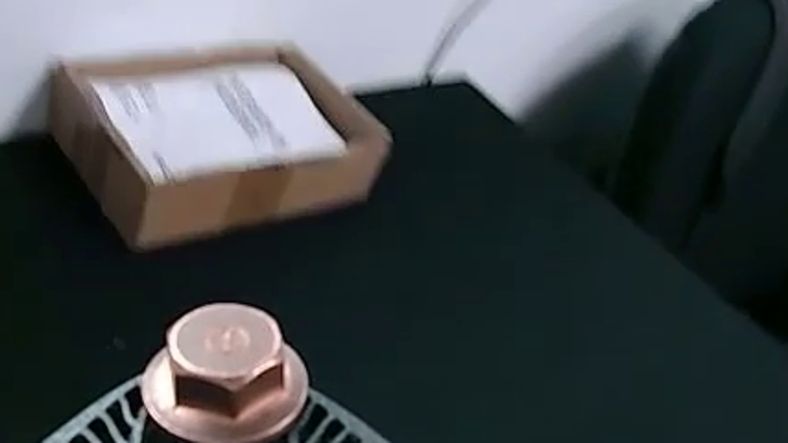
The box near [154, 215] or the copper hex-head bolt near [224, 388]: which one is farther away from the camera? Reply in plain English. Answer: That would be the box.
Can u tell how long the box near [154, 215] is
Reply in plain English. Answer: Probably 21.3 centimetres.
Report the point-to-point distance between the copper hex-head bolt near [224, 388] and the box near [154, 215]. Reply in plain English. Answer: Straight line: 35.9 centimetres.
